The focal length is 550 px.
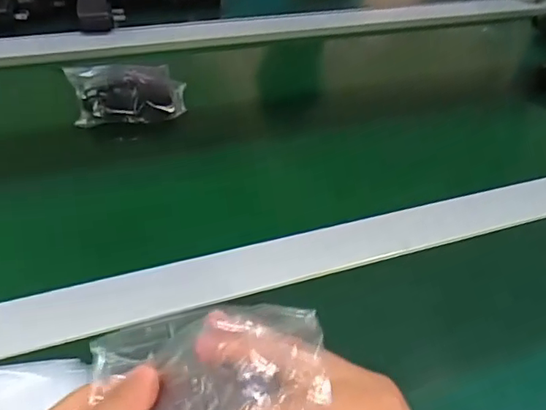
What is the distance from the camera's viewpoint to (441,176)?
41.32 inches

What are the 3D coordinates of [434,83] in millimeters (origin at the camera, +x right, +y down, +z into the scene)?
(324, -244, 1086)

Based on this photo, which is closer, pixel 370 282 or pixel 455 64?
pixel 370 282

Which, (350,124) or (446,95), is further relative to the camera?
(350,124)

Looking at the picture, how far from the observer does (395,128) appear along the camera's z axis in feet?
3.745

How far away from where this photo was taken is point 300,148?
1285mm

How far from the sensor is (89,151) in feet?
2.856

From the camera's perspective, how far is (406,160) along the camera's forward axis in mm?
1116

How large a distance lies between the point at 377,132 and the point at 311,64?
24.5 cm

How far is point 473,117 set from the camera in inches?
39.29

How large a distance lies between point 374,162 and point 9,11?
2.402ft

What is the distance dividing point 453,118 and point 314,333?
2.956 feet

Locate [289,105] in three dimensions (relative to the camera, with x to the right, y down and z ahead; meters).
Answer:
(0.039, -0.237, 1.299)

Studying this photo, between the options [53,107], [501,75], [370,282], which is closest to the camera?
[370,282]

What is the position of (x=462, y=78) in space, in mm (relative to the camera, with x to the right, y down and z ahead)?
(364, -242, 1041)

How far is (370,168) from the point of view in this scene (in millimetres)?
1182

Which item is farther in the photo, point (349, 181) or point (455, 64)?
point (349, 181)

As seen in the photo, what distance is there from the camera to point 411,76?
44.41 inches

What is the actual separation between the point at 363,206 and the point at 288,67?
1.261 feet

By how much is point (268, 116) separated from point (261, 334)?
1131 mm

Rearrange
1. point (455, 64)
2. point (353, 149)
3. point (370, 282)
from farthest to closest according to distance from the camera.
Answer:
point (353, 149) > point (455, 64) > point (370, 282)

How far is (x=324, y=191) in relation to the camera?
1.257 metres

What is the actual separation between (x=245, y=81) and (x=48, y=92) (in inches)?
23.73
